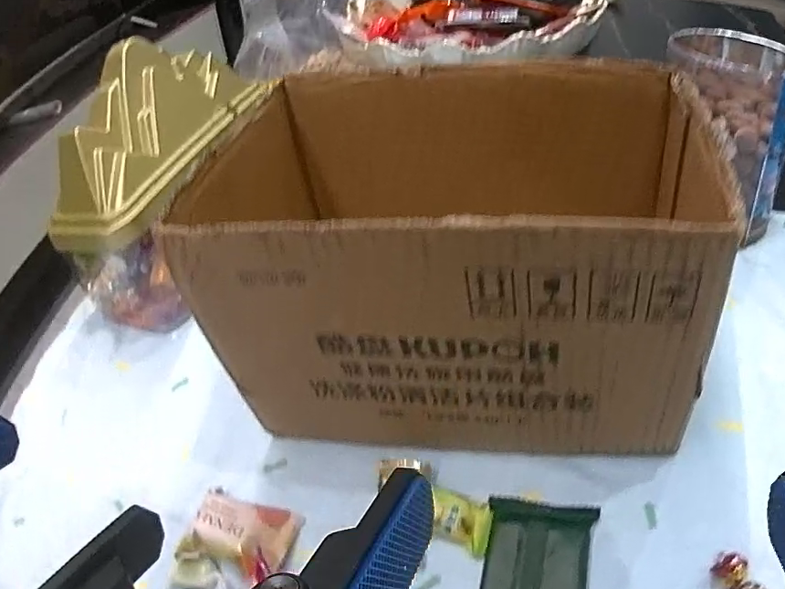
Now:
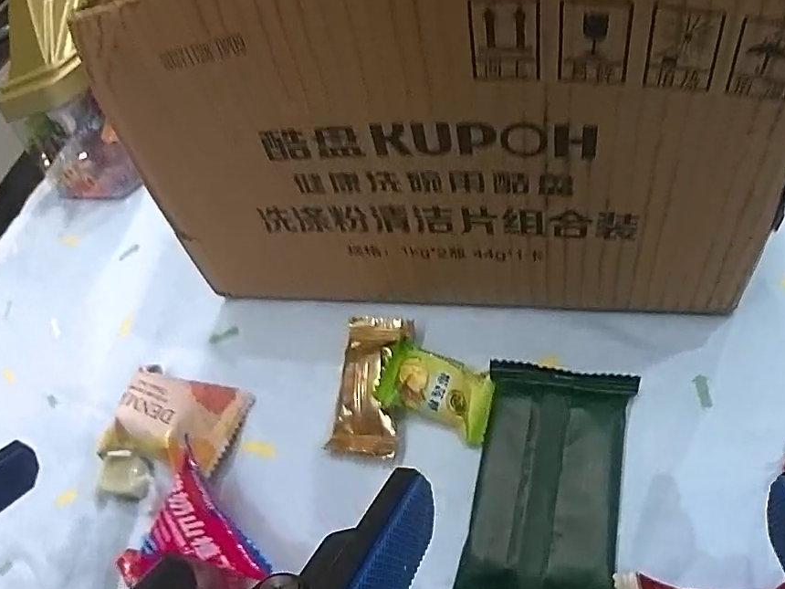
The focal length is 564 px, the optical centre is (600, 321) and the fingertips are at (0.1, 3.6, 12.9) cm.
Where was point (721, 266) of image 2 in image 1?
[660, 423]
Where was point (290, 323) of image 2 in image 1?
[330, 459]
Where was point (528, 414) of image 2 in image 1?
[517, 535]
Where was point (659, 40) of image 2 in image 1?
[596, 292]
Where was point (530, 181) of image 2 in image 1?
[514, 375]
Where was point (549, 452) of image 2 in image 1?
[533, 562]
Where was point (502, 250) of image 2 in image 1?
[495, 417]
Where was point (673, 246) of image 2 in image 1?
[620, 413]
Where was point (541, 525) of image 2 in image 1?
out of view
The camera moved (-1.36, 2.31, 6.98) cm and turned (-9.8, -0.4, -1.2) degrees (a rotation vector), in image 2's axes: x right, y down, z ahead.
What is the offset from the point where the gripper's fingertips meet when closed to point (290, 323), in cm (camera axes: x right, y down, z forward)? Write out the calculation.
In image 1: (330, 459)
Lens distortion: noticeable, but triangulation still works here
Corrected for the turn = (330, 459) rotated by (9.8, 0.4, 1.2) degrees = (340, 354)
Parallax in x = 340 - 290 = 50 px
Pixels from centre = 340 - 600 = -260 px
Depth = (focal length * move right - pixels from centre * move ahead) / parallax = (564 * (-1.36) - (-260) * 6.98) / 50 = (-767.04 - (-1814.8)) / 50 = 1047.76 / 50 = 21.0 cm
Right of the camera ≈ -12.9 cm
Down from the camera ≈ 0.1 cm
From the fingertips = (right, down, depth) - fingertips = (-12.9, 0.1, 21.0) - (0.1, 3.6, 12.9) = (-13.0, -3.5, 8.1) cm
Would closing now pinch that exact spot? no
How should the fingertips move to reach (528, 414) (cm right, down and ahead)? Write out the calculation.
In image 1: (517, 535)
Lens distortion: too large to triangulate
Depth ≈ 19.0 cm
Right of the camera = (x - centre x) * depth / focal length = (528 - 600) * 19.0 / 564 = -2.4 cm
Down from the camera = (y - centre y) * depth / focal length = (414 - 321) * 19.0 / 564 = 3.1 cm
From the fingertips = (right, down, depth) - fingertips = (-2.4, 3.1, 19.0) - (0.1, 3.6, 12.9) = (-2.5, -0.5, 6.1) cm
Would closing now pinch that exact spot? no
